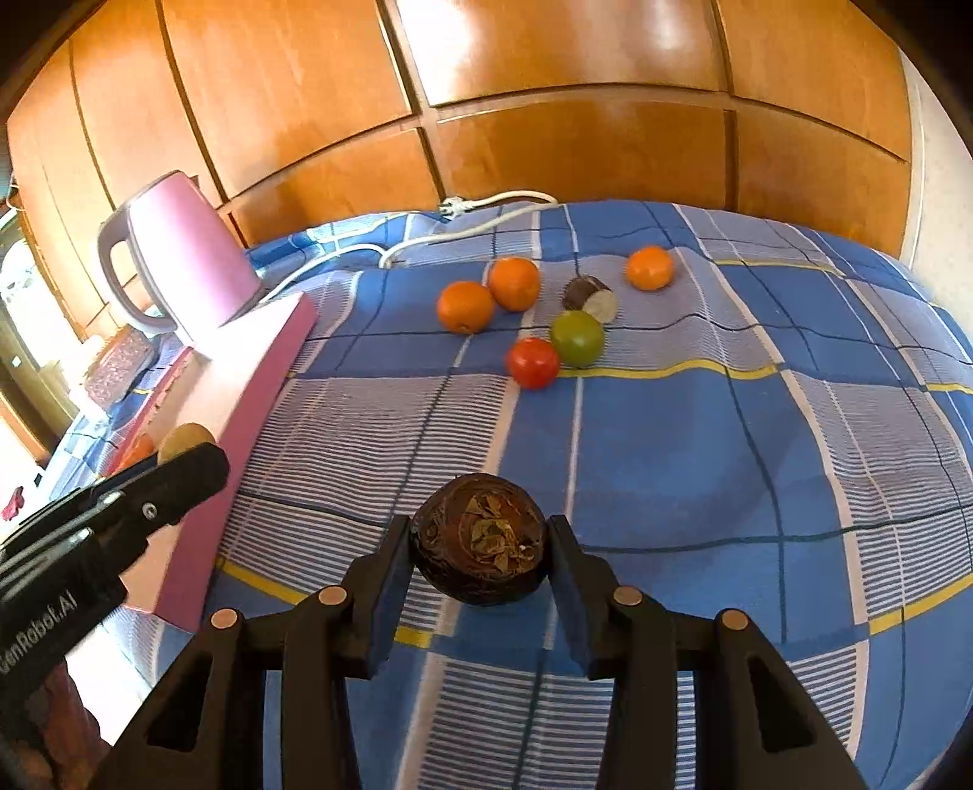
Assuming they are the same real size, which would fill more of this camera's frame, the dark brown wrinkled round fruit seen at (478, 538) or the green fruit seen at (576, 330)? Answer: the dark brown wrinkled round fruit
Pulled directly away from the camera, would the dark brown wrinkled round fruit seen at (478, 538) lead the way ahead of the green fruit seen at (576, 330)? Answer: no
